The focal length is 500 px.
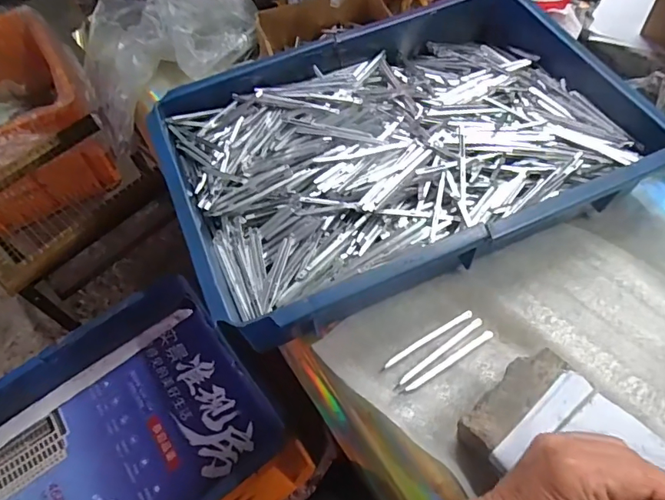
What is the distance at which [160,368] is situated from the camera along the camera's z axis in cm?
68.9

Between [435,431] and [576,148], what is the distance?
28.6cm

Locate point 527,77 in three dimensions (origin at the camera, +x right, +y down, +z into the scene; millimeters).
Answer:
(202, -179, 511)

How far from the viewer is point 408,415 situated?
38.4cm

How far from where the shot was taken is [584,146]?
0.46 meters

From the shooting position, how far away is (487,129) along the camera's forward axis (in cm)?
47.1

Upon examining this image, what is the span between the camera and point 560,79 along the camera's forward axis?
506 mm

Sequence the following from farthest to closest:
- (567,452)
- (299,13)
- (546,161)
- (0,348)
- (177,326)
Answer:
(0,348) > (177,326) > (299,13) > (546,161) > (567,452)

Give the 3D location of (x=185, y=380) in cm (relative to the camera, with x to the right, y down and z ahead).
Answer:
(-20.0, 17.7, 68.3)

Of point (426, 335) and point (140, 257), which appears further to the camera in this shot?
point (140, 257)

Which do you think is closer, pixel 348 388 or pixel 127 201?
pixel 348 388

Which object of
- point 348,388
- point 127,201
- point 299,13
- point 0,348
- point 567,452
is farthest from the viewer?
point 0,348

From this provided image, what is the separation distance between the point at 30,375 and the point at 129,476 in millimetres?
174

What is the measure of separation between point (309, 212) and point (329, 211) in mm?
19

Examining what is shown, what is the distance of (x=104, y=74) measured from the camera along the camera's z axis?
0.64m

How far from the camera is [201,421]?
655 millimetres

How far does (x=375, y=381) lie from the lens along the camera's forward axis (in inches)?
15.81

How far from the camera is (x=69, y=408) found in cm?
66.2

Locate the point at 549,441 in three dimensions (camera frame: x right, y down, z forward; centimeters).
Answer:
(12.0, 10.6, 27.9)

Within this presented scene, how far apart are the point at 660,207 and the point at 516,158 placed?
0.15 m

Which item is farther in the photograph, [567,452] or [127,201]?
[127,201]

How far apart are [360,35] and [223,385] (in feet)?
1.55

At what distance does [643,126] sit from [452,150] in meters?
0.17
